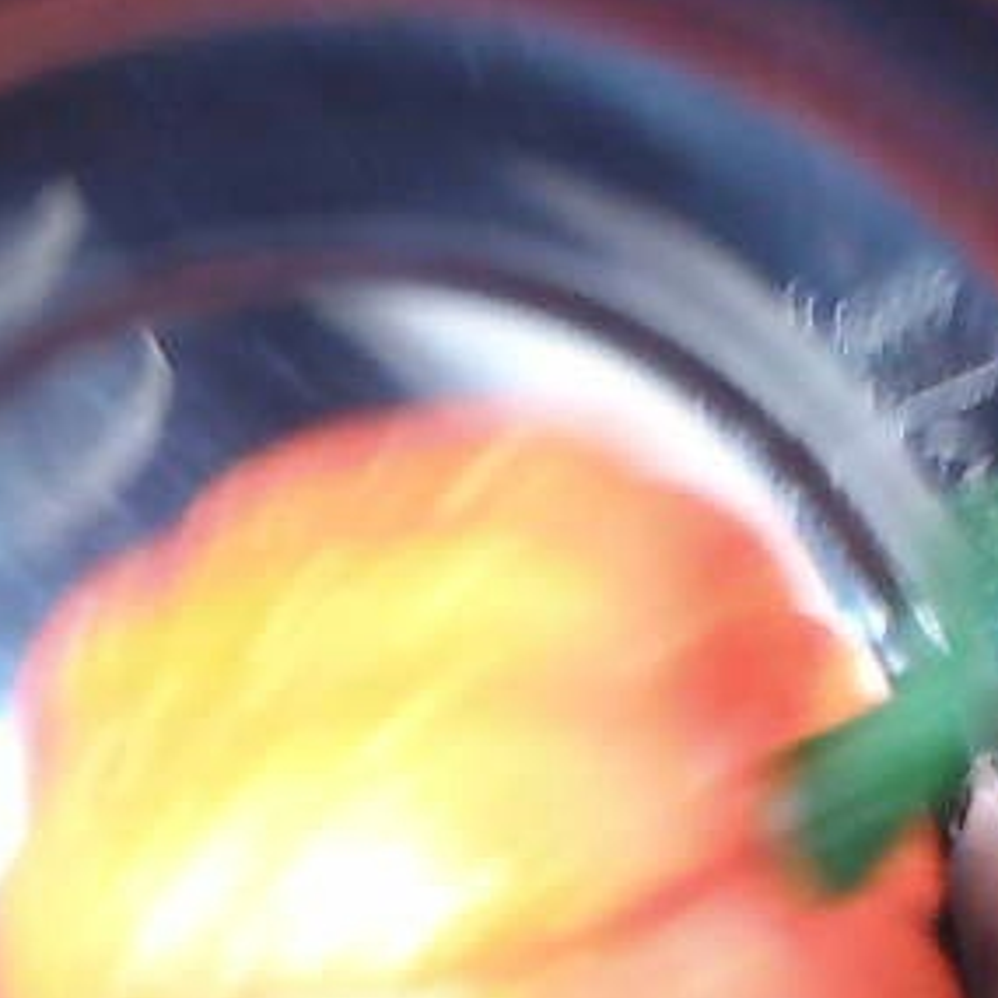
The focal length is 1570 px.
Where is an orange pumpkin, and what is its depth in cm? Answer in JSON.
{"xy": [397, 915], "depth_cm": 9.6}
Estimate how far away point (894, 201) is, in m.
0.157
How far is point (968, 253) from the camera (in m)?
0.156
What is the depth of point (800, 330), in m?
0.173
